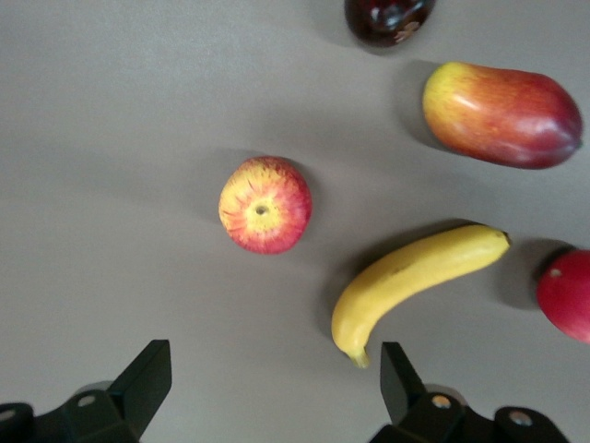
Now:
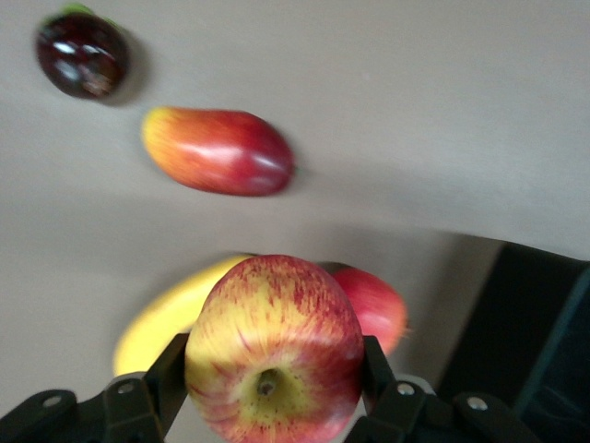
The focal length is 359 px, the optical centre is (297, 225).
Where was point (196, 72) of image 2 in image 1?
[477, 23]
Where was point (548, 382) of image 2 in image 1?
out of view
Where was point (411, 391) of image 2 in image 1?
on the gripper
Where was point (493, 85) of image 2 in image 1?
out of view
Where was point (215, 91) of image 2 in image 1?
[490, 47]
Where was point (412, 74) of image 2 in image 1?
out of view
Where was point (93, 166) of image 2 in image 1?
[344, 117]
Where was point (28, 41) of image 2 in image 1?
out of view
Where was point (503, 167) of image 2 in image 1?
out of view
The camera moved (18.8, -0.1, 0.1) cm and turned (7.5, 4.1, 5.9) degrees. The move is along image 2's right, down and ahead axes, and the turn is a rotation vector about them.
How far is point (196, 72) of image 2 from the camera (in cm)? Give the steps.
Match in image 1: (477, 23)
Lens distortion: small
With the camera's turn undone = (477, 23) rotated by (-7.5, -4.1, -5.9) degrees = (419, 71)
Shift in x = 419 - 196 = 223 px
Pixels from centre = 419 - 297 = 122 px
Depth = (focal length × move right - pixels from centre × move ahead) / shift = (359 × 18.8 - 122 × 0.1) / 223 = (6749.2 - 12.2) / 223 = 6737 / 223 = 30.2 cm
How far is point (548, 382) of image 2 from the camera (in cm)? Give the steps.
Match in image 1: out of view, so can't triangulate
Depth by eye ≈ 39.8 cm
